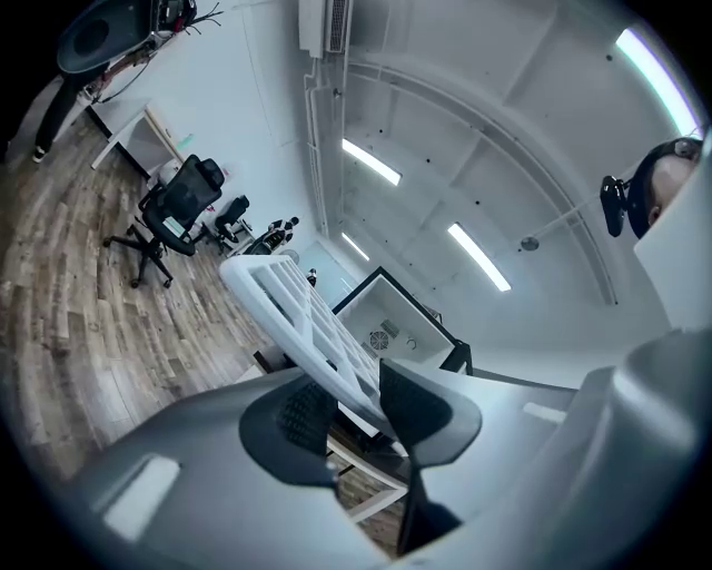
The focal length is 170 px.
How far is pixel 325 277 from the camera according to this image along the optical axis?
5.229m

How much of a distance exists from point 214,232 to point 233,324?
2.290m

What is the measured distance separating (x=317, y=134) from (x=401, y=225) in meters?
2.700

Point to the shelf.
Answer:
[299, 306]

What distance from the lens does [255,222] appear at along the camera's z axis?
134.41 inches

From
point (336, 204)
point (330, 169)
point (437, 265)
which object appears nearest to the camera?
point (330, 169)

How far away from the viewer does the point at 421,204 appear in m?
3.094

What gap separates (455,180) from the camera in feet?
7.268

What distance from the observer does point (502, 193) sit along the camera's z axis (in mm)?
1774

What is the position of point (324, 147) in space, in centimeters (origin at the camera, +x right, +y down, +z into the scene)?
(-69.6, -272.6, 287.0)

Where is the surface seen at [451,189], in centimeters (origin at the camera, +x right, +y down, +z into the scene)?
(153.6, -151.3, 238.6)

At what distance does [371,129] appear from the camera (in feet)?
8.231

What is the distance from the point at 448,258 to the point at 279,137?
13.938ft

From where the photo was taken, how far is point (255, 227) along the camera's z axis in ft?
11.546

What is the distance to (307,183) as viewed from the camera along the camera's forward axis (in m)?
3.720

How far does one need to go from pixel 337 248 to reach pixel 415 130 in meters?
4.139

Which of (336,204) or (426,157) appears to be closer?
(426,157)

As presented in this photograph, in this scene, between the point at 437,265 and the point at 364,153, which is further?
the point at 437,265
